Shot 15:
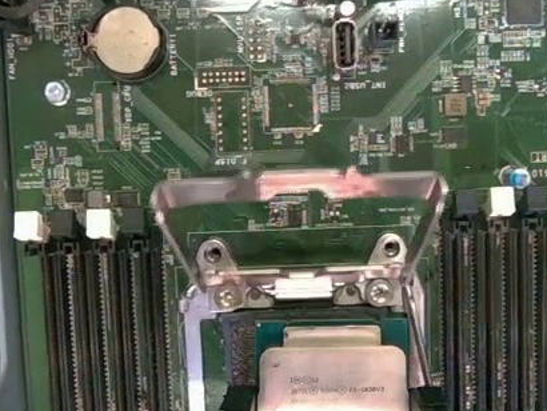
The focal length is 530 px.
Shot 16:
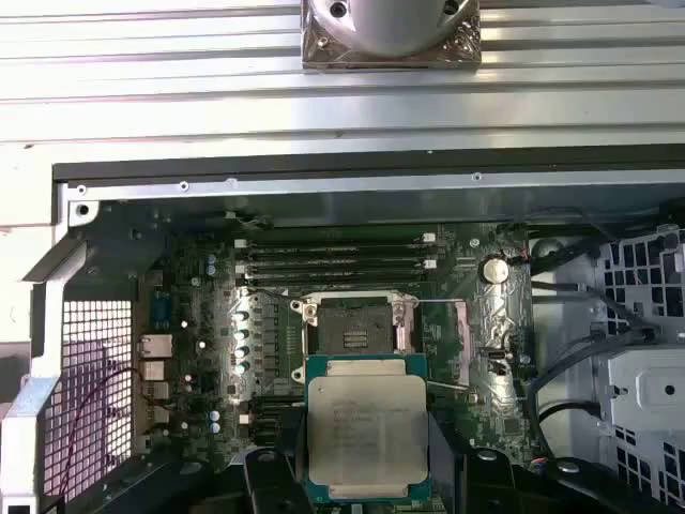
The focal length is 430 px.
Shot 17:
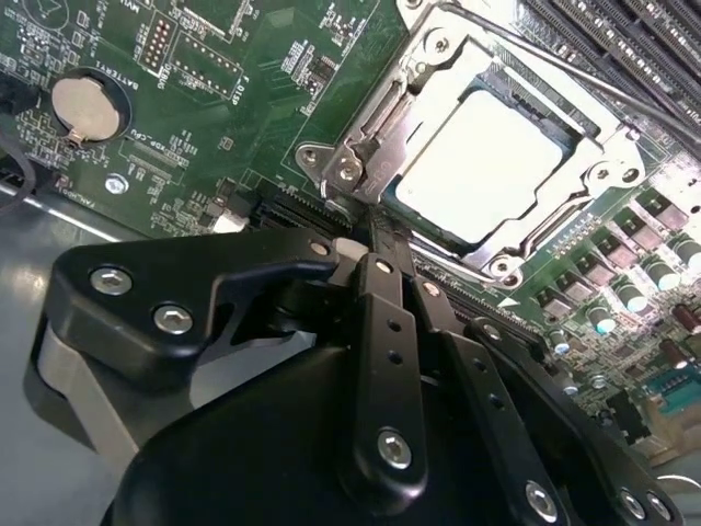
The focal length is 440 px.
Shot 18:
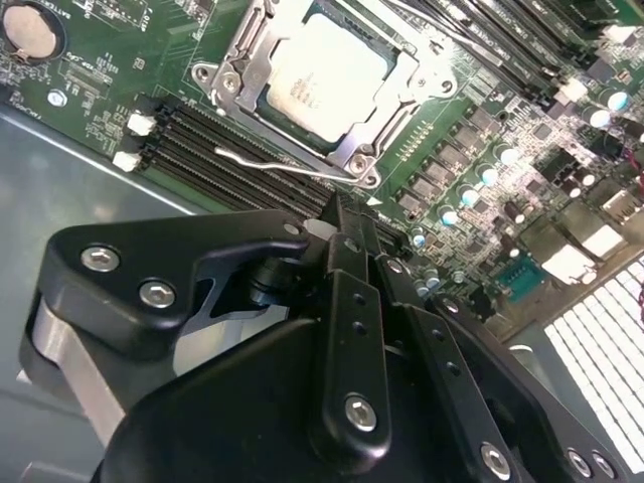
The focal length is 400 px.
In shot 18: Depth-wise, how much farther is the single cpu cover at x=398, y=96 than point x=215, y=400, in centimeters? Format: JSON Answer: {"value_cm": 11.7}
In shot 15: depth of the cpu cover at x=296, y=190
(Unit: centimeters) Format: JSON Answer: {"value_cm": 16.6}
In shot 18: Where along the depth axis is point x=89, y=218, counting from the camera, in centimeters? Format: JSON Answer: {"value_cm": 20.5}
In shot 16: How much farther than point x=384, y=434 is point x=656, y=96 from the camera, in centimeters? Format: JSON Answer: {"value_cm": 21.3}
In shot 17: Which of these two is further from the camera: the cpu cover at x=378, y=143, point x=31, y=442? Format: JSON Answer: {"value": "point x=31, y=442"}
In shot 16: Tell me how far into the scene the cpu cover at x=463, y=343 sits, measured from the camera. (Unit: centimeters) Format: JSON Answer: {"value_cm": 33.8}
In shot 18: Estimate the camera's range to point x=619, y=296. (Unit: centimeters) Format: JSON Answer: {"value_cm": 18.6}
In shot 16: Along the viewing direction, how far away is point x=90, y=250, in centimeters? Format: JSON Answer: {"value_cm": 22.0}
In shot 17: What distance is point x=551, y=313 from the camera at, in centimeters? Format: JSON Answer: {"value_cm": 17.5}
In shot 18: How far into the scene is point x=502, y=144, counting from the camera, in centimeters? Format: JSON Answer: {"value_cm": 19.3}
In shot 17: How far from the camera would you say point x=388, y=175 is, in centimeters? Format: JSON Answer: {"value_cm": 14.2}
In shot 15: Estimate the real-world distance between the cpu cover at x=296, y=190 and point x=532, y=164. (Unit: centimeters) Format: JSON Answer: {"value_cm": 7.5}
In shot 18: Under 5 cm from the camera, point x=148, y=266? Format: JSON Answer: {"value": false}
